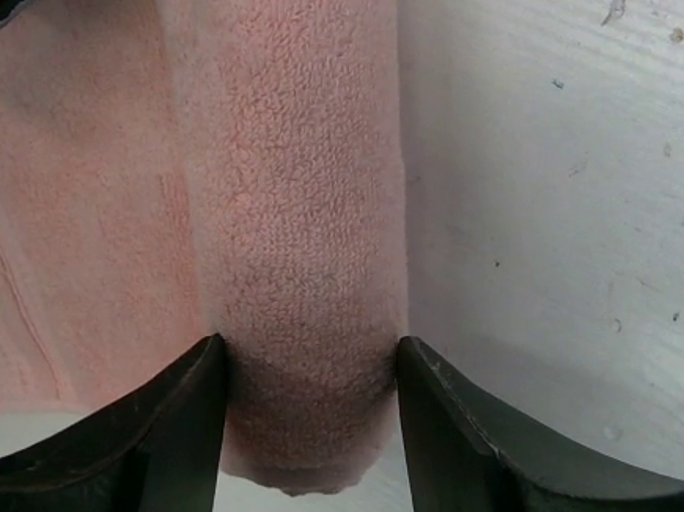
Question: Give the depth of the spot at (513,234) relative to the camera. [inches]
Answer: 6.7

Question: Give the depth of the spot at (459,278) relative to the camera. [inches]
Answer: 7.0

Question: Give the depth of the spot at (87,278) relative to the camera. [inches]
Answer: 8.0

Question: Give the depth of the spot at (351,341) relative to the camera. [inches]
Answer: 5.7

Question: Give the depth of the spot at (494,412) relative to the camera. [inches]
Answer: 3.9

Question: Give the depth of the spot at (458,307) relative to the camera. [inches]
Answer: 7.0

